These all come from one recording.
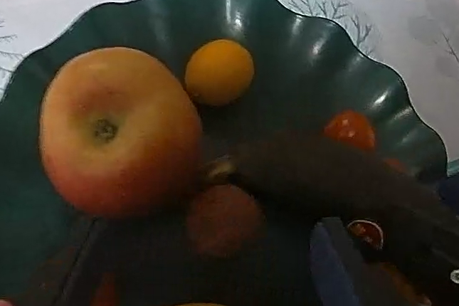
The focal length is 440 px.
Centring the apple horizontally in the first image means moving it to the right.
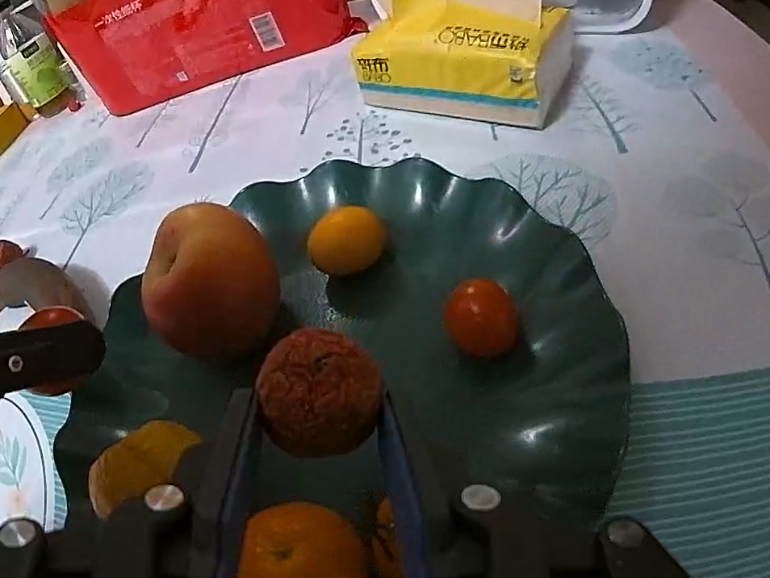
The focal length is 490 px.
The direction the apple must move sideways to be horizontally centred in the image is right.
